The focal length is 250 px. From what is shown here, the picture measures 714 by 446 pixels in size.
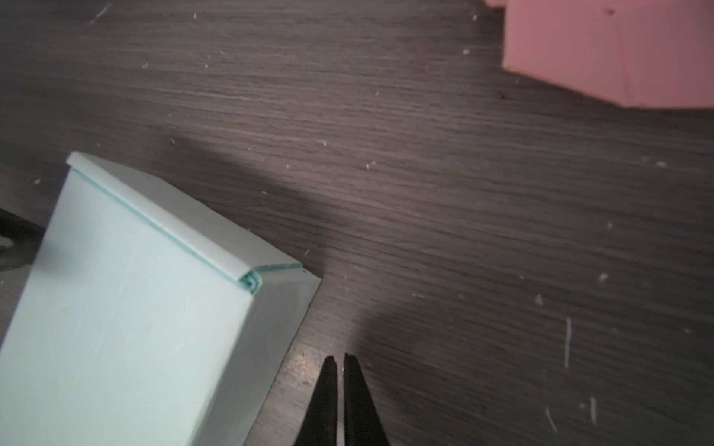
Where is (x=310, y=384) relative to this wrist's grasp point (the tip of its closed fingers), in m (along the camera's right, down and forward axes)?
(-0.013, 0.017, 0.019)

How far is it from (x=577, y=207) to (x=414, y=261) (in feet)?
0.201

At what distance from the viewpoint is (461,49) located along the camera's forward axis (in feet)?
0.349

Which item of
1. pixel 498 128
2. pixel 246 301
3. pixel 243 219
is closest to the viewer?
pixel 246 301

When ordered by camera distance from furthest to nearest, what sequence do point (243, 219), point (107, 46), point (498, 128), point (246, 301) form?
1. point (107, 46)
2. point (243, 219)
3. point (498, 128)
4. point (246, 301)

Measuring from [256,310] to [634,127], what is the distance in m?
0.146

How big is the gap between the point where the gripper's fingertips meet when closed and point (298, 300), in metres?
0.029

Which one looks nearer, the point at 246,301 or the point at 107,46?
the point at 246,301

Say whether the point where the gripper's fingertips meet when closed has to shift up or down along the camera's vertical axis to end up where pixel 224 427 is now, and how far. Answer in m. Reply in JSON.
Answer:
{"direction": "down", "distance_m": 0.023}

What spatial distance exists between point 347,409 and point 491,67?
13.0 centimetres

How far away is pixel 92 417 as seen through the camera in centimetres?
9.4

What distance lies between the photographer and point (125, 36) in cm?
16.1

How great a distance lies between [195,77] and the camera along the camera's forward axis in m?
0.144

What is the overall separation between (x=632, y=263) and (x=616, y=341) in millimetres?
26

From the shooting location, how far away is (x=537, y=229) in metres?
0.095

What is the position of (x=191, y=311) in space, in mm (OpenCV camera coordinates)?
(-50, 27, 85)

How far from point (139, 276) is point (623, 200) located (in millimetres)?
176

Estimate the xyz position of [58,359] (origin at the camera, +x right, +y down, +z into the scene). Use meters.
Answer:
(-0.114, 0.051, 0.100)

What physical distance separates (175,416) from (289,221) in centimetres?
7.9

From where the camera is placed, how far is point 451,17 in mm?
108

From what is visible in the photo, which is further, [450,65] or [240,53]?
[240,53]

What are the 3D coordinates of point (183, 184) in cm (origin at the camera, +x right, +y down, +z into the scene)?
(-8.8, -2.1, 14.1)

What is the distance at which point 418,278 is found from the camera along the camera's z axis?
0.343 feet

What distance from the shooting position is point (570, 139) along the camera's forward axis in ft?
0.309

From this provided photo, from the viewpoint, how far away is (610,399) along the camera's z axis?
0.281 ft

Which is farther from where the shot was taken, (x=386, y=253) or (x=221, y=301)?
(x=386, y=253)

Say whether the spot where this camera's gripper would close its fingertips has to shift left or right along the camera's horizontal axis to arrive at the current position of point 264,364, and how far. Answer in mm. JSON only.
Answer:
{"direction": "left", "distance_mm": 30}
